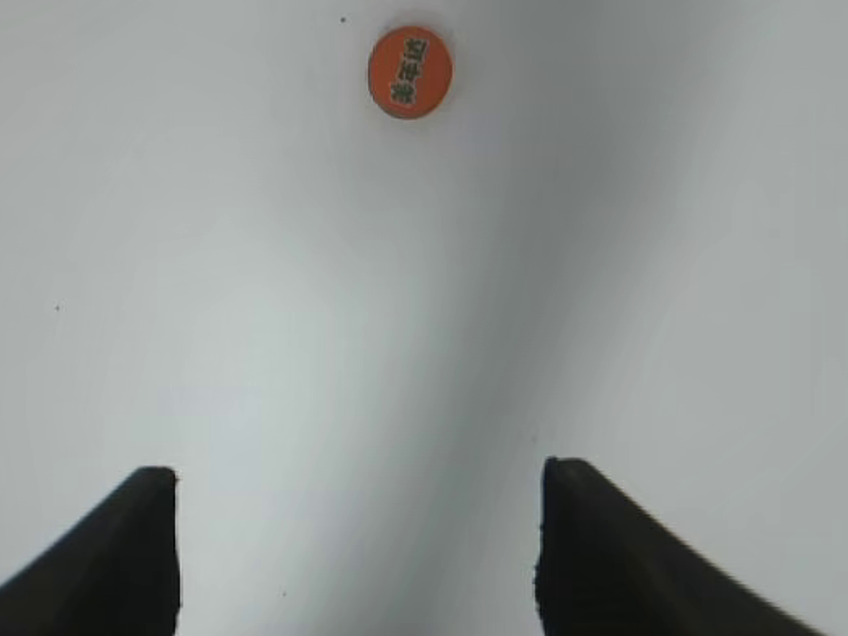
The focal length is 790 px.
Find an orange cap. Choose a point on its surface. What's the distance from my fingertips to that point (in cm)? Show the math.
Where the fingertips would meet: pixel (361, 527), depth ~ 12.1 cm
Orange cap: pixel (409, 65), depth ~ 25.9 cm
Ahead = object depth - fingertip depth = 25.9 - 12.1 = 13.8 cm
Right of the fingertips ~ 1.4 cm
Down from the fingertips ~ -12.1 cm
Total distance = sqrt(ahead**2 + right**2 + down**2) = sqrt(13.8**2 + 1.4**2 + (-12.1)**2) = 18.4 cm
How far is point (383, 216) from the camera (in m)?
0.290
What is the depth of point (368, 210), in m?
0.290
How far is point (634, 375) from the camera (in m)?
0.304
